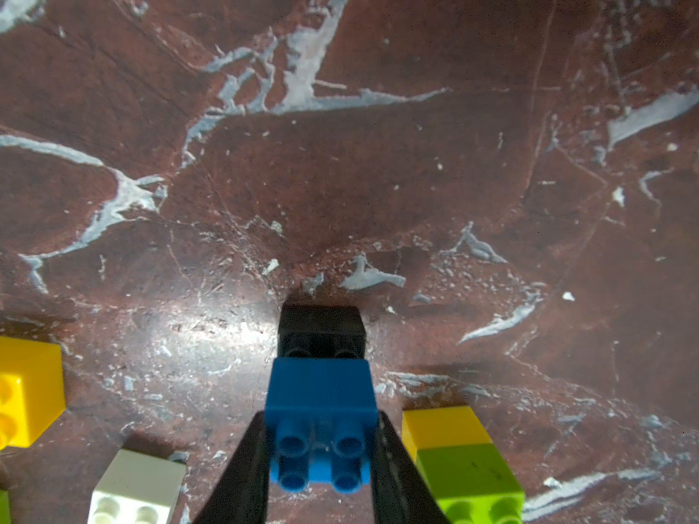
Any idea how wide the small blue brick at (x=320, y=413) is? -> ~1.2 in
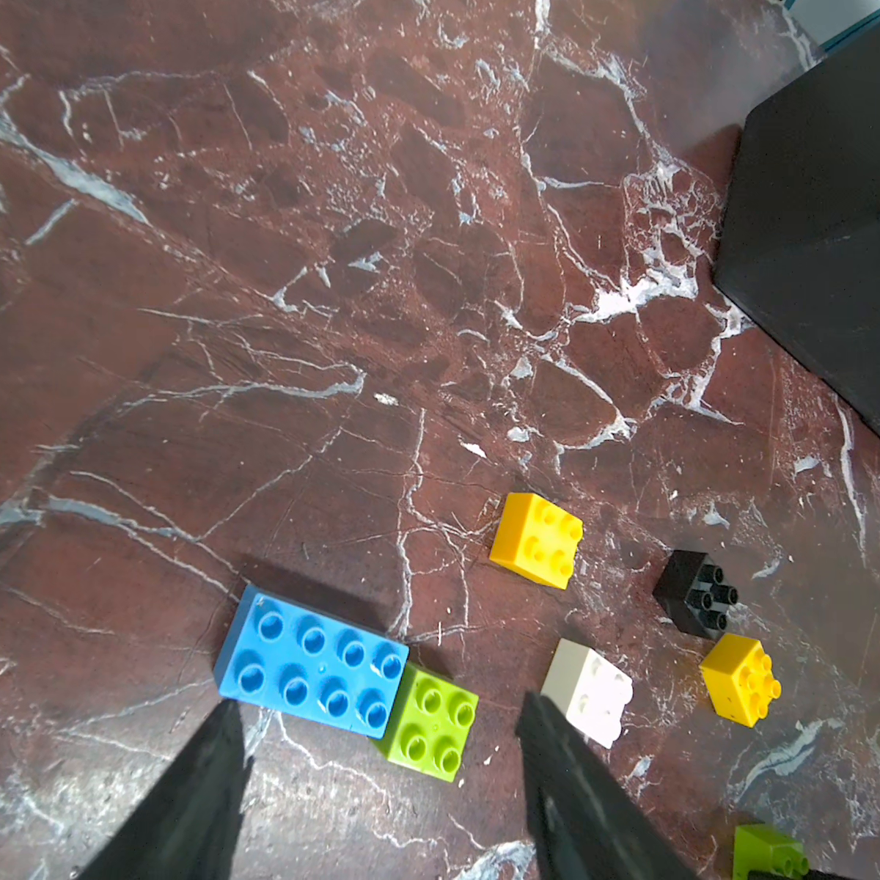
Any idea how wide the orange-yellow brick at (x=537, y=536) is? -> ~1.4 in
